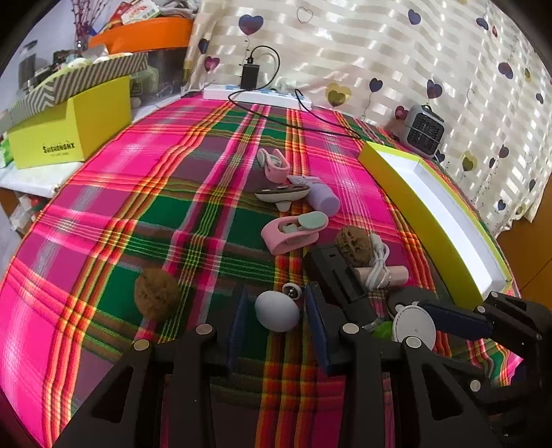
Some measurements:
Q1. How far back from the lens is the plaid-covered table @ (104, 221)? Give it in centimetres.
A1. 13.9 cm

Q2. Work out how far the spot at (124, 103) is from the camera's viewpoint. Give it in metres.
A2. 0.235 m

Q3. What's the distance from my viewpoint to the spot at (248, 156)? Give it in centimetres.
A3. 23.7 cm

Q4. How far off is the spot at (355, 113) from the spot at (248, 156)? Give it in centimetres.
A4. 45.3 cm

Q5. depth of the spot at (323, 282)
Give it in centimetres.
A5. 12.8 cm

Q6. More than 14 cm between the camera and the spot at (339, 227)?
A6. Yes

